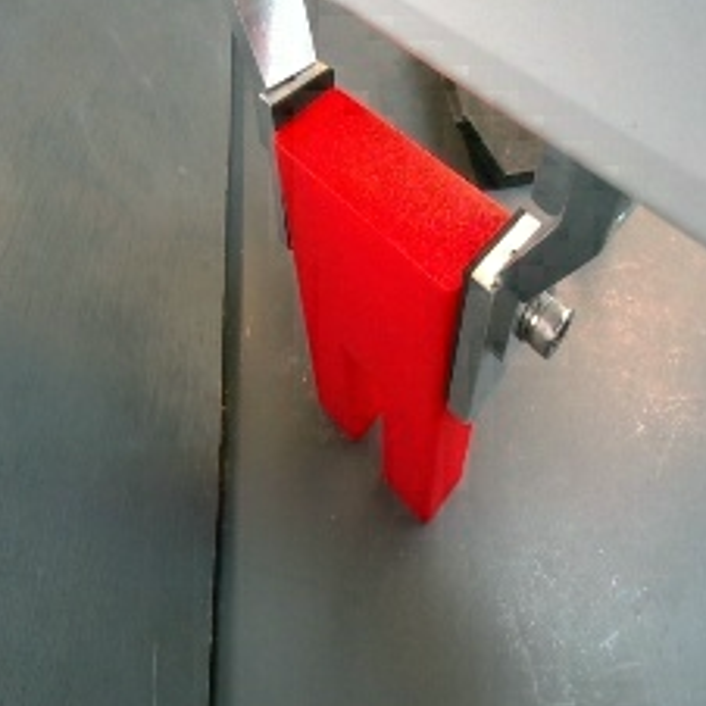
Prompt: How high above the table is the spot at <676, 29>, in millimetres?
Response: 148 millimetres

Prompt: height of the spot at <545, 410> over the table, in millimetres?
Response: 0 millimetres

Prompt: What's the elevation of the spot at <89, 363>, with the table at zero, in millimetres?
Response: 47 millimetres

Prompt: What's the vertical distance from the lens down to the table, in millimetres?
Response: 180 millimetres

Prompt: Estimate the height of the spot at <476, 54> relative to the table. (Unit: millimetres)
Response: 138 millimetres

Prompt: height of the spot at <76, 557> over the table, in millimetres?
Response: 42 millimetres

